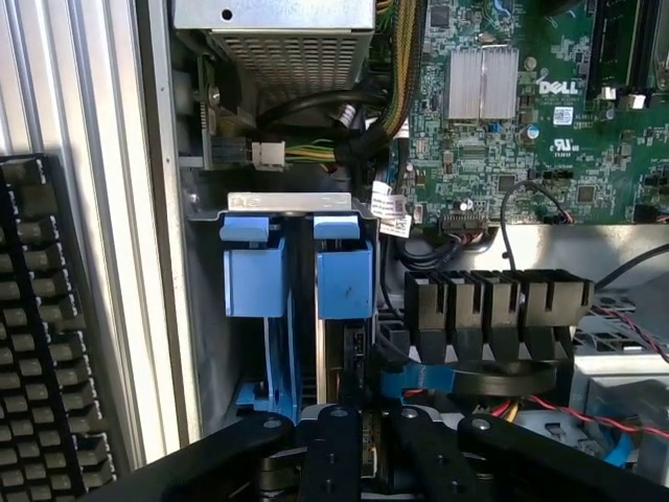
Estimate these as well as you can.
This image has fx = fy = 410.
Please tell me the depth of the spot at (111, 168) as seen from the camera. -> 30.1 cm
In terms of depth, which comes first from the camera: the black finned block at (498, 303) or the disk at (343, 274)? -> the disk
Estimate the true distance between the black finned block at (498, 303) and the spot at (353, 49). -> 15.3 cm
The spot at (349, 229) and the spot at (516, 339): how much farther off is the second one? -> 8.1 cm
Depth to the spot at (353, 49), please. -> 14.8 cm
